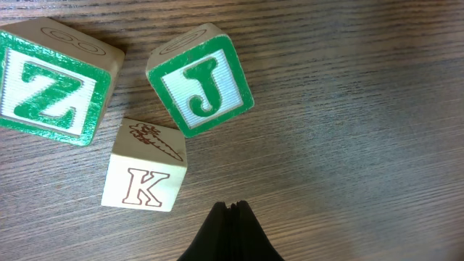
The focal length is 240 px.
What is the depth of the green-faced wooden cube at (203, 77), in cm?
8.4
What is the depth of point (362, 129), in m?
0.154
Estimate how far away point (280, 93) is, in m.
0.126
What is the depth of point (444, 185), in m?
0.217
